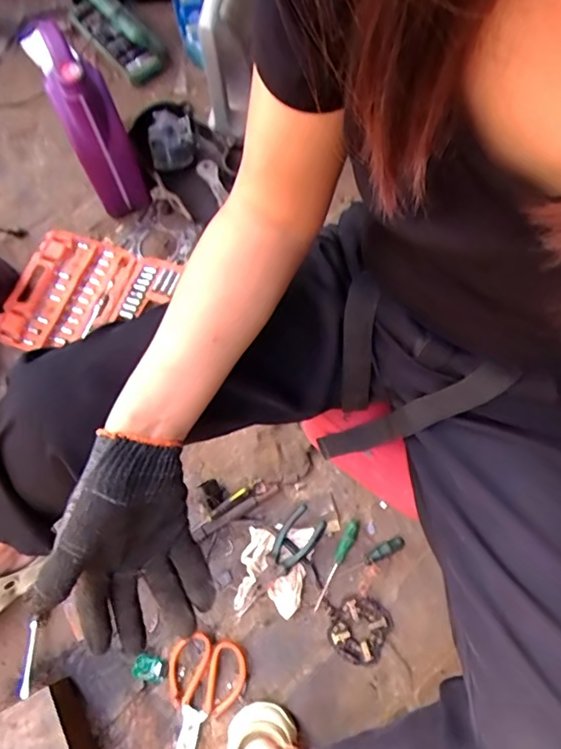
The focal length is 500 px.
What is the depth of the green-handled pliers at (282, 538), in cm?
76.5
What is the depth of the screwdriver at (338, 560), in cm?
76.5
